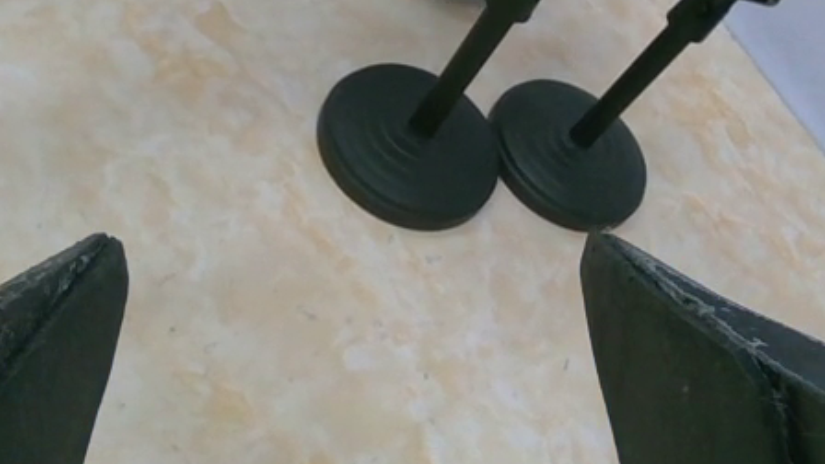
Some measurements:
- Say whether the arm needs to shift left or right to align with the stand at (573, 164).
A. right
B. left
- A. right
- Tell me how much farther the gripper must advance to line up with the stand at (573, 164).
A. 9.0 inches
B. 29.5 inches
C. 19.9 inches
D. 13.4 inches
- A. 9.0 inches
